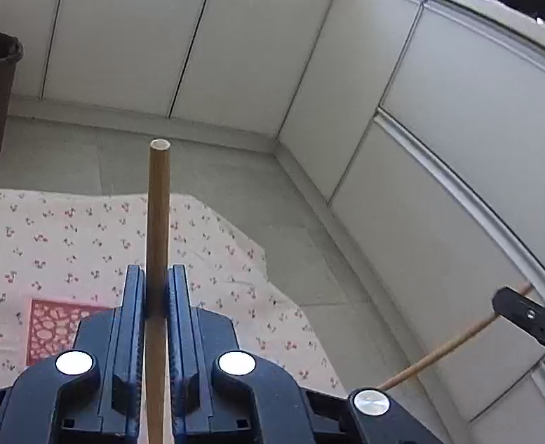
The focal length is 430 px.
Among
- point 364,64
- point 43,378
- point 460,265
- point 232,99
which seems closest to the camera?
point 43,378

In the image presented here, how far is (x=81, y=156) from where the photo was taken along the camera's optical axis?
111.3 cm

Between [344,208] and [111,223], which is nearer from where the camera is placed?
[111,223]

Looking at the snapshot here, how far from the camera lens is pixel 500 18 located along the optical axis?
0.745 m

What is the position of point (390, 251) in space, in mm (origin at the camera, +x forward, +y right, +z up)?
(1062, 299, -76)

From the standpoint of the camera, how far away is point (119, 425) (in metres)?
0.068

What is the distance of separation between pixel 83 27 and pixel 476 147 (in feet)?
3.409

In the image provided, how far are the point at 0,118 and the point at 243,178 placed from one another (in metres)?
0.772

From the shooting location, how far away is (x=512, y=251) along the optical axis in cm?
76.0

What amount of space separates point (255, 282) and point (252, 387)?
0.516 meters

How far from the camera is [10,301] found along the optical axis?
391mm

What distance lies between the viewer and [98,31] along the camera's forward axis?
103.8cm

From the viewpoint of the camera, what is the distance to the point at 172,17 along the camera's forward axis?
1099 mm

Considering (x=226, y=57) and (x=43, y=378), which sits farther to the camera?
(x=226, y=57)

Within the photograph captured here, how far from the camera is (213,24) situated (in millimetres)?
1164

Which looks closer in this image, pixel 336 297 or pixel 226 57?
pixel 336 297

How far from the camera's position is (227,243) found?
2.080 feet

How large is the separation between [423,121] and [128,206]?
72.0cm

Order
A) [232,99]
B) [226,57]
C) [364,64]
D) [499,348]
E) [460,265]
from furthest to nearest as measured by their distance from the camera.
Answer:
[232,99] > [226,57] > [364,64] > [460,265] > [499,348]

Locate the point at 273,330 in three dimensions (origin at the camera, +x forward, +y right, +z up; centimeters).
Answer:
(54.5, 0.5, -13.8)

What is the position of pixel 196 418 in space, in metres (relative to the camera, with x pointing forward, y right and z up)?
(0.073, -0.012, -0.036)

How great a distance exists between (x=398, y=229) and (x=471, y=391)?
43.1cm

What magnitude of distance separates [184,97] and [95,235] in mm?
865
